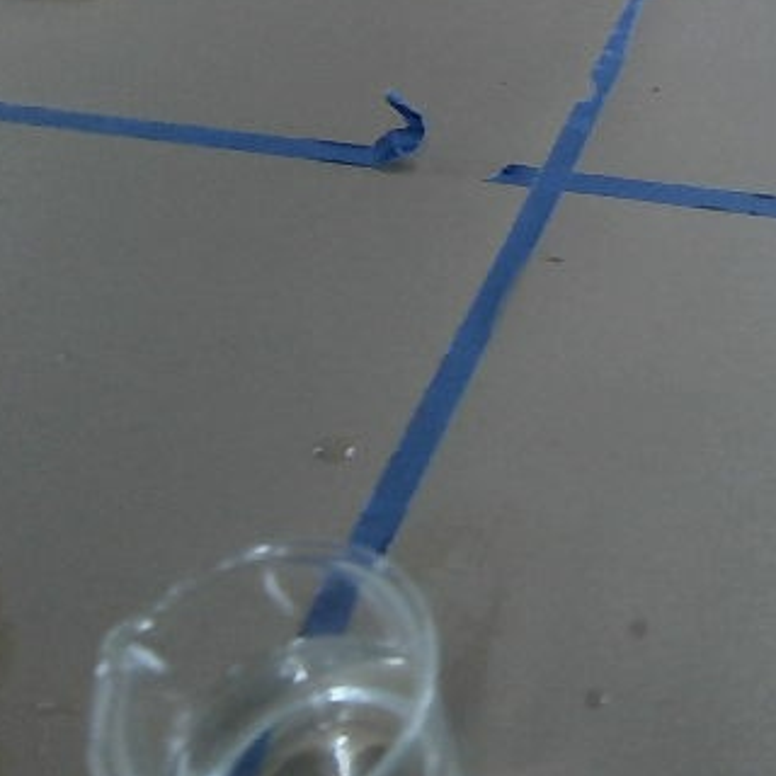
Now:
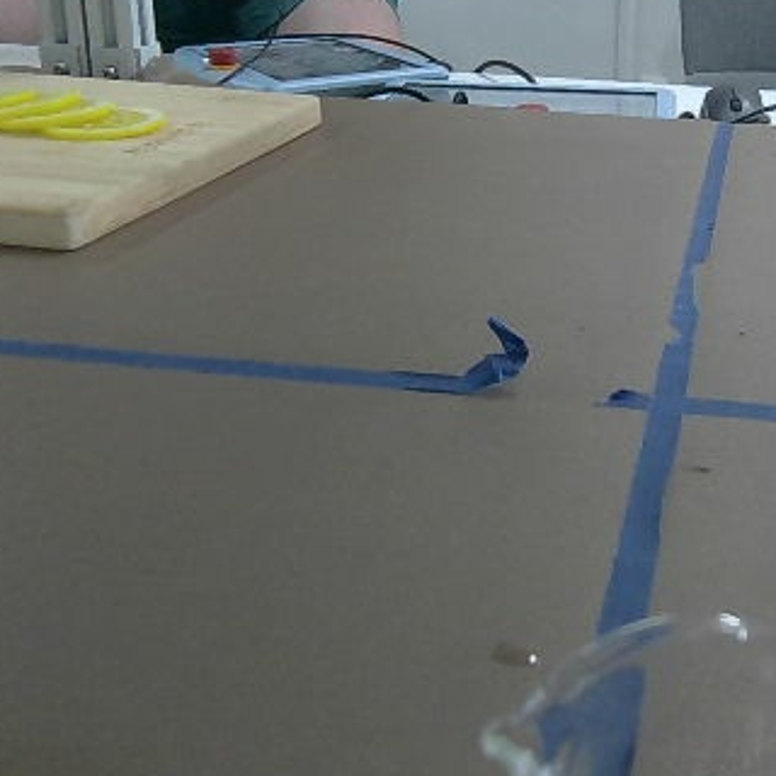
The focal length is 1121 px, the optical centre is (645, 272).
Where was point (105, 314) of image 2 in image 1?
[77, 67]
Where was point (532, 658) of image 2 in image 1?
[348, 453]
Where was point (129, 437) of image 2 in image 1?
[73, 215]
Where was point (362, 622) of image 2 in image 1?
[219, 413]
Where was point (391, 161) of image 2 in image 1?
out of view
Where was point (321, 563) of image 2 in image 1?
[201, 354]
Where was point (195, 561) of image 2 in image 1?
[103, 348]
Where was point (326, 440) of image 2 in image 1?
[235, 220]
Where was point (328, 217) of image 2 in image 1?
out of view
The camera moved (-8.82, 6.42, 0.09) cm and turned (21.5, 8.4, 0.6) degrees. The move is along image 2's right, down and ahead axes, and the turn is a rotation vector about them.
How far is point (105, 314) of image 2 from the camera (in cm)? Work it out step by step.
In image 1: (77, 67)
Lens distortion: small
Corrected for the turn = (77, 67) rotated by (-21.5, -8.4, -0.6) degrees = (-151, 502)
Parallax in x = -151 - 105 = -256 px
Pixels from centre = -151 - 645 = -796 px
Depth = (focal length × move right - pixels from centre × move ahead) / parallax = (1121 × (-8.82) - (-796) × 0.09) / (-256) = (-9887.22 - (-71.64)) / (-256) = -9815.58 / (-256) = 38.3 cm
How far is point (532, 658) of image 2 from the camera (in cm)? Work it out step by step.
In image 1: (348, 453)
Lens distortion: small
Corrected for the turn = (348, 453) rotated by (-21.5, -8.4, -0.6) degrees = (104, 969)
Parallax in x = 104 - 532 = -428 px
Pixels from centre = 104 - 645 = -541 px
Depth = (focal length × move right - pixels from centre × move ahead) / parallax = (1121 × (-8.82) - (-541) × 0.09) / (-428) = (-9887.22 - (-48.69)) / (-428) = -9838.53 / (-428) = 23.0 cm
